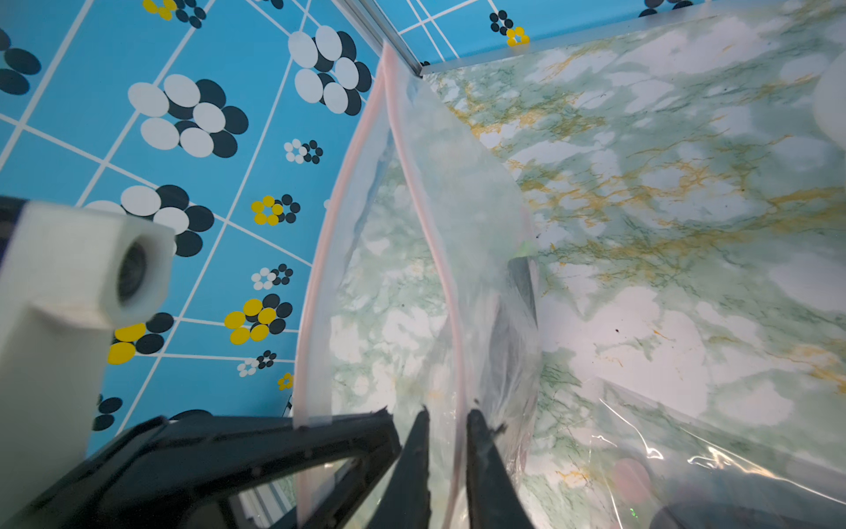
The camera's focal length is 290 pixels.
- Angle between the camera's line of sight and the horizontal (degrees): 49
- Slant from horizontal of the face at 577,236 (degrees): 0
